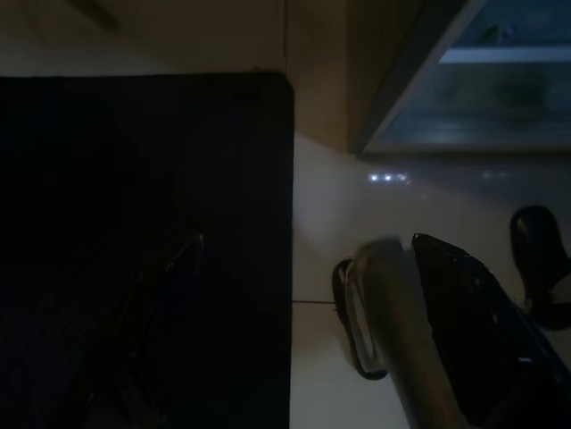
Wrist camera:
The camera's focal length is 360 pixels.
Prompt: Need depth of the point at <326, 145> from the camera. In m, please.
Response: 0.608 m

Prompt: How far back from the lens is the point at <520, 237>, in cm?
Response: 57.6 cm

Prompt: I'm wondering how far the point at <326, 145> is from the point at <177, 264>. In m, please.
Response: 0.541 m

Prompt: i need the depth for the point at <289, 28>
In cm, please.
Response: 64.0 cm

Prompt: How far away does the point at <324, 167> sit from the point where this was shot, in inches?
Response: 23.7 in

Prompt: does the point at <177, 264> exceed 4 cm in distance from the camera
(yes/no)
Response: Yes

